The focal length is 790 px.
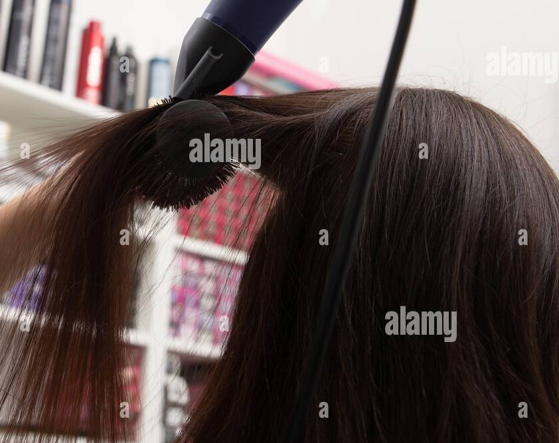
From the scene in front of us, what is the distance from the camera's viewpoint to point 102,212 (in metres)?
0.54

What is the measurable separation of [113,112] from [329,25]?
3.04 feet

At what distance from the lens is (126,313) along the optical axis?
1.88ft

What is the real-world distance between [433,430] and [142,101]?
1.56 meters

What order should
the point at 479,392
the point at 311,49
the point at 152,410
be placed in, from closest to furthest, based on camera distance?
the point at 479,392 → the point at 152,410 → the point at 311,49

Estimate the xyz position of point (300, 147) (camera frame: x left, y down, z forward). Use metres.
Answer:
(-0.01, -0.05, 0.53)

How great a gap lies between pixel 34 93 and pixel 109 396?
1169mm

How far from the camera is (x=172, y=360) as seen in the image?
1781mm

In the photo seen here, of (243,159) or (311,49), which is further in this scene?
(311,49)

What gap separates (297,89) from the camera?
2099 mm

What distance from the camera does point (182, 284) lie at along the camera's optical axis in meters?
1.76

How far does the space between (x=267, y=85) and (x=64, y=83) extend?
1.70ft

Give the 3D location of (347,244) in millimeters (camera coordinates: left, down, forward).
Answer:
(-28, 9, 327)

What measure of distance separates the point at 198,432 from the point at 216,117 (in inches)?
8.2

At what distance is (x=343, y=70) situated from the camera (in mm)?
2318

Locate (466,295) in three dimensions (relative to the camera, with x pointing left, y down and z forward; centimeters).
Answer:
(-11, 4, 50)

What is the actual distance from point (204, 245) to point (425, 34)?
1247mm

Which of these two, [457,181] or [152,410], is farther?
[152,410]

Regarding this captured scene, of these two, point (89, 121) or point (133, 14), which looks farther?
point (133, 14)

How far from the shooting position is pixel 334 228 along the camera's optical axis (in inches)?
19.9

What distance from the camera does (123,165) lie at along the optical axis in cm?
54

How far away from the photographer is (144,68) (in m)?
2.00

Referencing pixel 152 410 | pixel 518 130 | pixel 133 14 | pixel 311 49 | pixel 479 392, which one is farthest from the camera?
pixel 311 49
